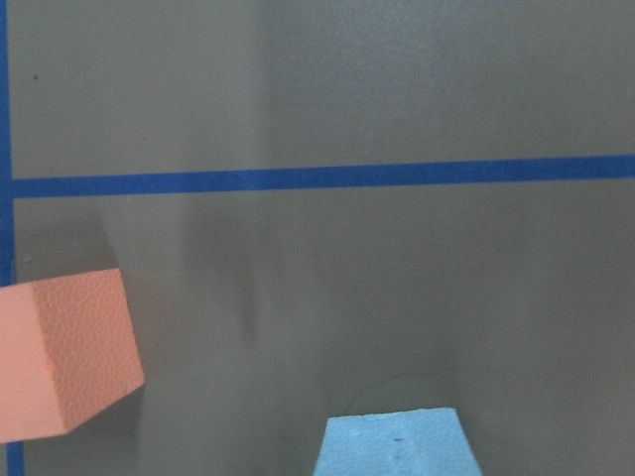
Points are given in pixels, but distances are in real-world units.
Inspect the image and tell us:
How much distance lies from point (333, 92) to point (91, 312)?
149mm

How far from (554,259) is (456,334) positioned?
0.055 meters

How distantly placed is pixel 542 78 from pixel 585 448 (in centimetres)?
16.7

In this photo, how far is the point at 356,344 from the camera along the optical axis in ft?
0.713

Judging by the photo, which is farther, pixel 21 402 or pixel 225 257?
pixel 225 257

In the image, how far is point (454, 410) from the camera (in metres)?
0.212

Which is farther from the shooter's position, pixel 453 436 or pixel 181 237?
pixel 181 237

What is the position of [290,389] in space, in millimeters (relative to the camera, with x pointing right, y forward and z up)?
(-13, 223, -74)

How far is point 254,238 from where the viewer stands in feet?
0.729

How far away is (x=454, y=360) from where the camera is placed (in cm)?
21.1

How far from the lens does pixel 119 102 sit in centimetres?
22.9

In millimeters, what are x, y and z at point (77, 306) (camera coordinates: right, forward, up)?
(-103, 196, -30)

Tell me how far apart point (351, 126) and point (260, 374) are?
0.127 metres

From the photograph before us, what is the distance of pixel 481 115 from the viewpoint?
0.206 m

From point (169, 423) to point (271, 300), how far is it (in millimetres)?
83

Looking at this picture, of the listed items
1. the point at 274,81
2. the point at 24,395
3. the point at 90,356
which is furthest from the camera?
the point at 274,81

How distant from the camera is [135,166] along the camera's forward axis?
0.752ft

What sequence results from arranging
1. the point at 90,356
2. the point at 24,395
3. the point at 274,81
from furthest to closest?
the point at 274,81 → the point at 90,356 → the point at 24,395

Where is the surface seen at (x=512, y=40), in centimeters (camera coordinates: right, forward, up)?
(8.7, 20.3, 8.7)

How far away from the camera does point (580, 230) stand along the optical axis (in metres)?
0.202

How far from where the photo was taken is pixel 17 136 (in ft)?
0.780

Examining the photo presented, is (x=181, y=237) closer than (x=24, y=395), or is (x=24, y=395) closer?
(x=24, y=395)

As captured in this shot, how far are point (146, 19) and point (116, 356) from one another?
0.540 ft
